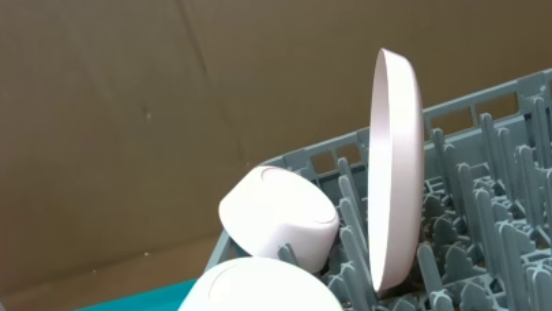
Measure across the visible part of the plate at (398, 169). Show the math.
Physical span ≈ 15.8 cm
Edge pixels: (395, 53), (395, 285)
Span in pixels = 285 − 53 = 232 px
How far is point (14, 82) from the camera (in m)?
0.589
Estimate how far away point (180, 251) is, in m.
0.666
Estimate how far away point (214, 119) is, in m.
0.597
